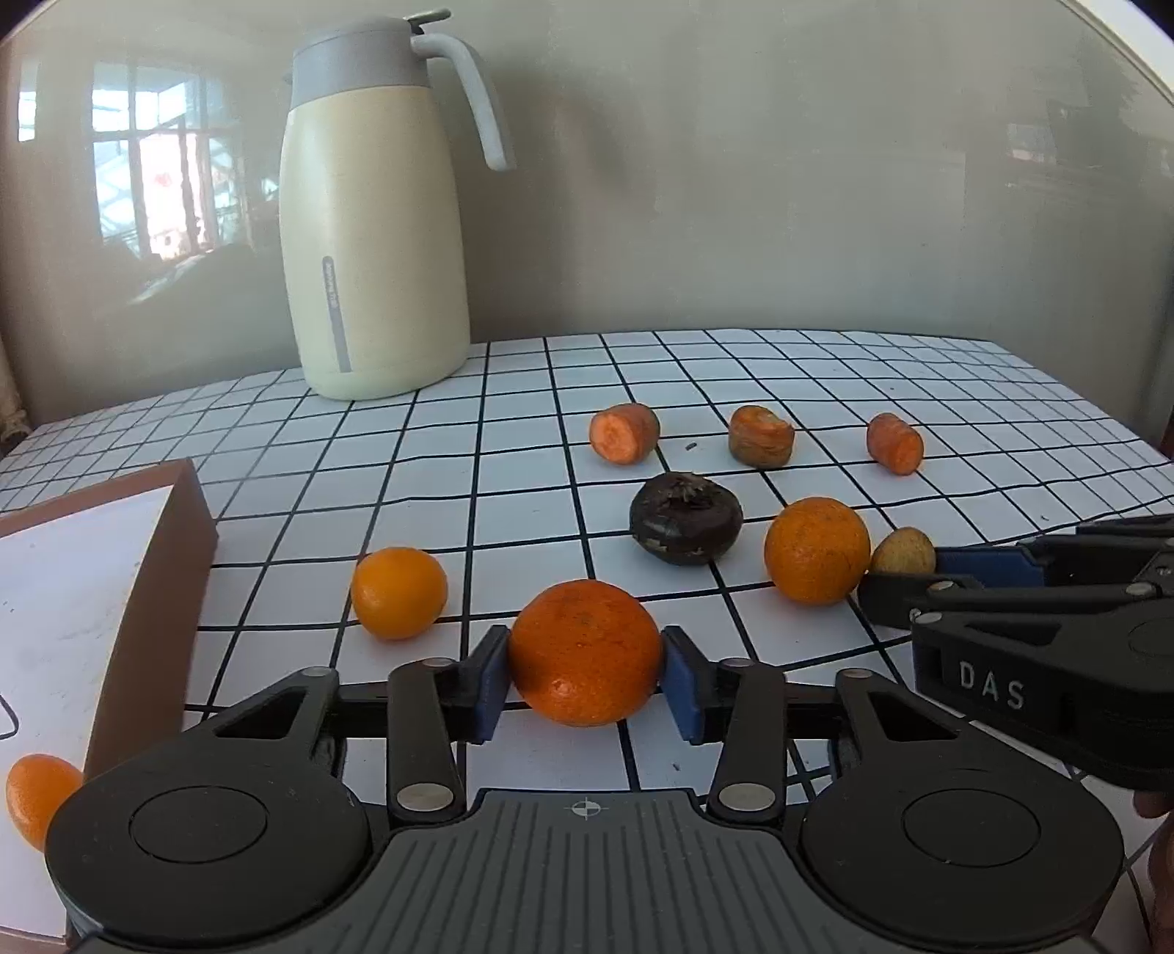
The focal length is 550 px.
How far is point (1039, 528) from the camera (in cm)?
21.8
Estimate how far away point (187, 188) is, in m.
0.351
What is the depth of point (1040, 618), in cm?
8.4
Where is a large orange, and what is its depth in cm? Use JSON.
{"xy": [585, 643], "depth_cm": 12.7}
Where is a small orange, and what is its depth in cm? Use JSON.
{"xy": [397, 584], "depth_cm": 17.0}
